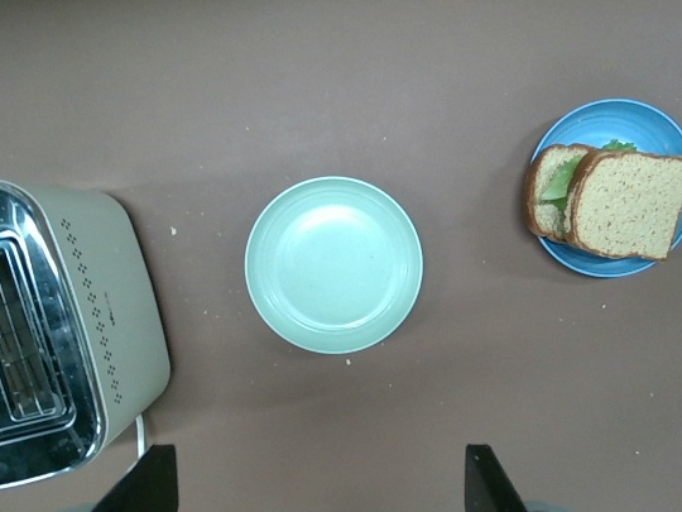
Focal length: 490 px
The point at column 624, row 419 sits 0.583 metres from the camera.
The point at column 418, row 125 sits 0.555 metres from the camera.
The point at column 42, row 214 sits 0.394 metres from the camera.
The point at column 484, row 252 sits 0.567 metres from the camera.
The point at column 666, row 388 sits 0.579 metres from the camera.
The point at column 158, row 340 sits 0.541 metres from the camera.
